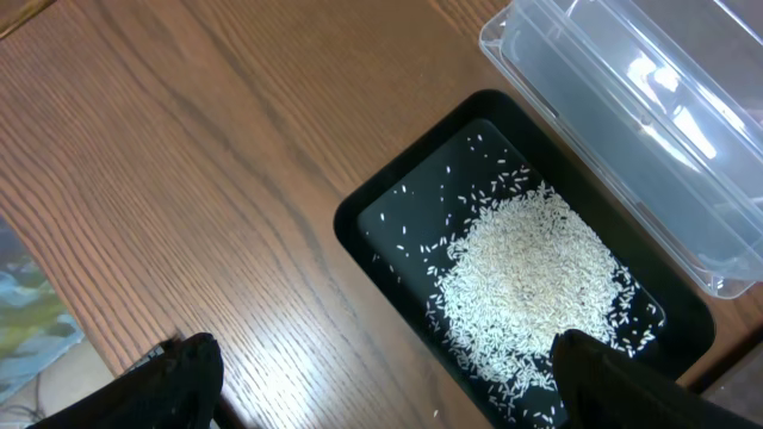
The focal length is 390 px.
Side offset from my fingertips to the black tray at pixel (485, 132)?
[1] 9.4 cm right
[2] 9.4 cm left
1
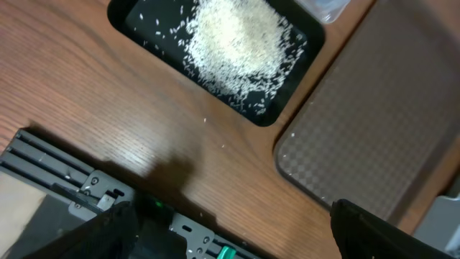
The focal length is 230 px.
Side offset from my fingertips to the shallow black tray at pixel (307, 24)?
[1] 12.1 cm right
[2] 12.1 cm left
1
